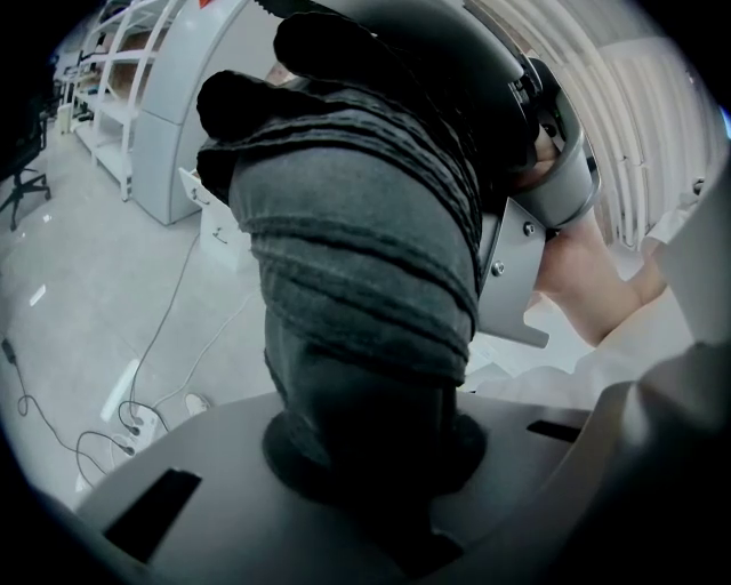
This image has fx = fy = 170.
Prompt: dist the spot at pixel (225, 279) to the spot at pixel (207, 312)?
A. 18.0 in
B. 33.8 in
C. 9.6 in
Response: C. 9.6 in

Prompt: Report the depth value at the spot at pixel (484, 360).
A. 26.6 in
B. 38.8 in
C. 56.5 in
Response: B. 38.8 in

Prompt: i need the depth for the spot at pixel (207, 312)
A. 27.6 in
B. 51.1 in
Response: A. 27.6 in

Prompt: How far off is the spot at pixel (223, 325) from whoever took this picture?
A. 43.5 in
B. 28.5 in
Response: B. 28.5 in

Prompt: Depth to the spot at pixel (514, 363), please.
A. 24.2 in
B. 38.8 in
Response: B. 38.8 in

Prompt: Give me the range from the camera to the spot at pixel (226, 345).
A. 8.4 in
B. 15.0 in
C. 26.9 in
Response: C. 26.9 in

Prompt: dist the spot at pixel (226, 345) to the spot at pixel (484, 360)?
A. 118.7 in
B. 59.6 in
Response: B. 59.6 in

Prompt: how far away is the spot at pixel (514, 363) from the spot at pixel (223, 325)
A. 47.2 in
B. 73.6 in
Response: B. 73.6 in

